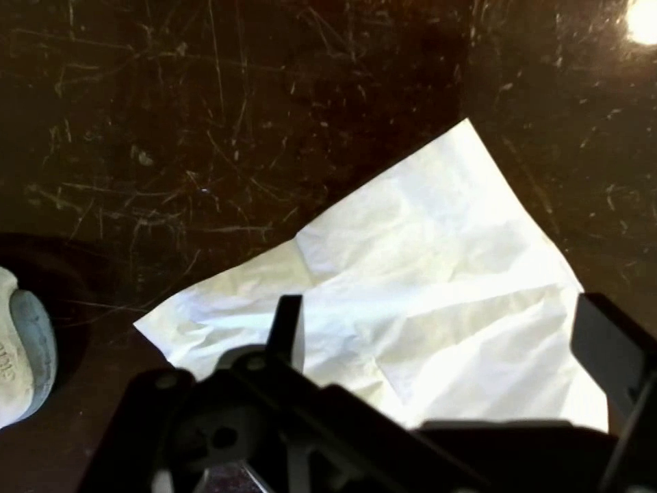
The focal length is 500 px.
In this image, the depth of the crumpled white napkin @ (x=445, y=213) is roughly 9.1 inches.
Straight-line distance, the surface at (x=360, y=305) to the crumpled white napkin @ (x=445, y=213): 2.4 inches.
In this photo, of the surface at (x=160, y=23) and the surface at (x=559, y=427), the one closer to the camera is the surface at (x=559, y=427).
From the viewpoint of this photo, the surface at (x=360, y=305) is 9.7 inches away.
